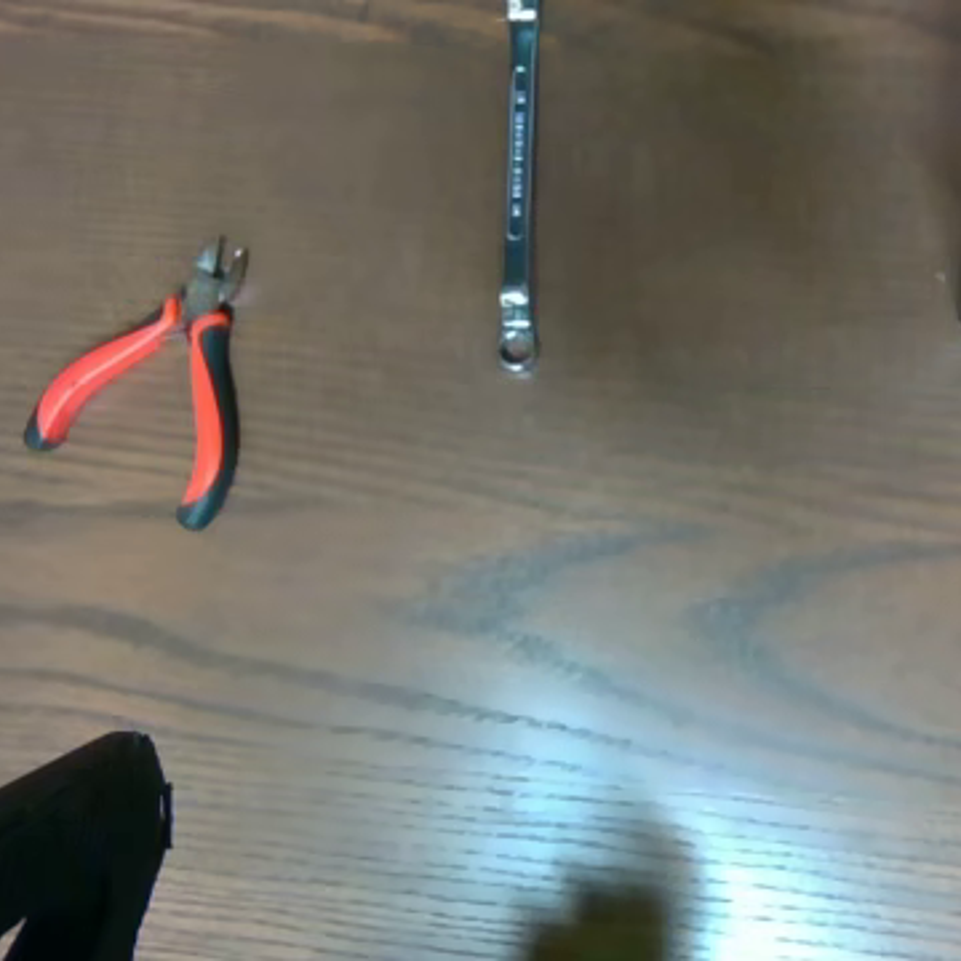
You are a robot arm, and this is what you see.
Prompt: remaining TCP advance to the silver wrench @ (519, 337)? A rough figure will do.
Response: 10 in

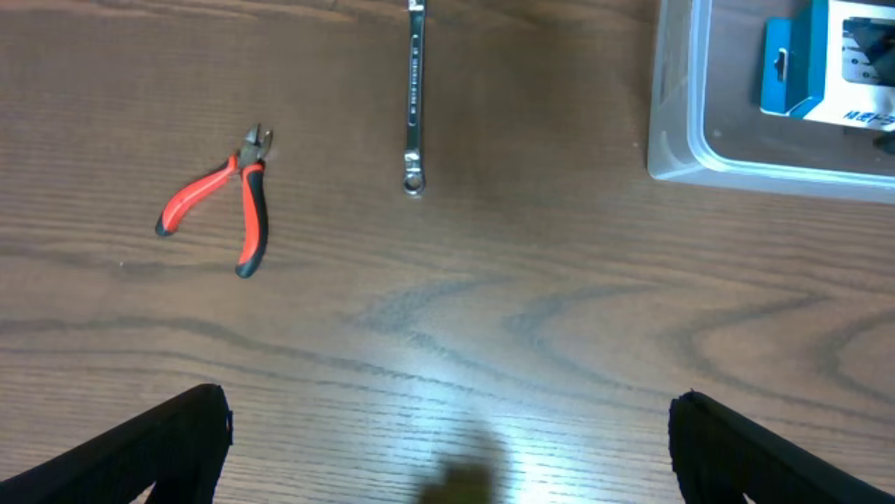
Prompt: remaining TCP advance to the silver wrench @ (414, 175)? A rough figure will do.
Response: 10 in

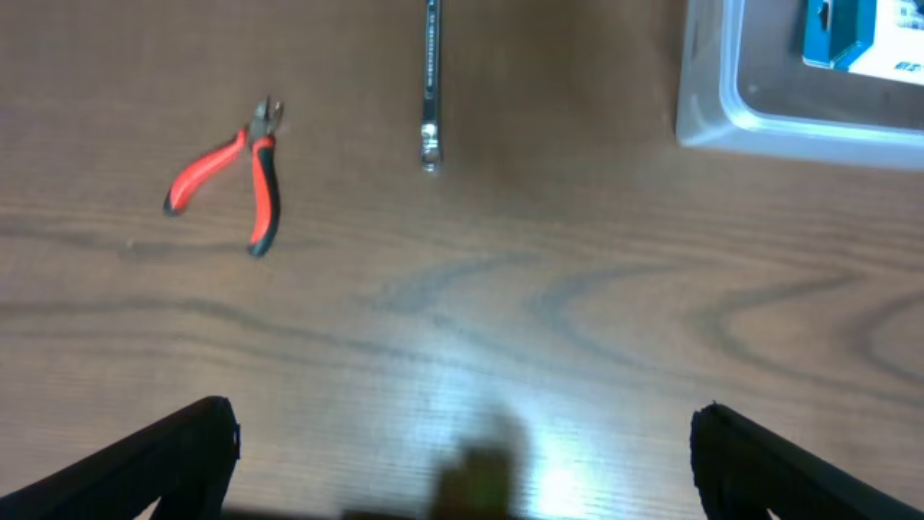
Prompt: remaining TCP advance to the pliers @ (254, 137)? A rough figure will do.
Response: 10 in

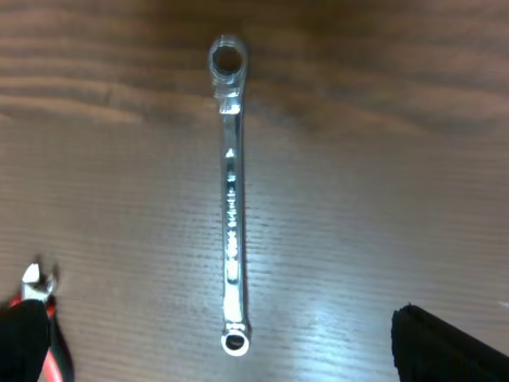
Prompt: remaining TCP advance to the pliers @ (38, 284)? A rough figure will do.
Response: 4 in

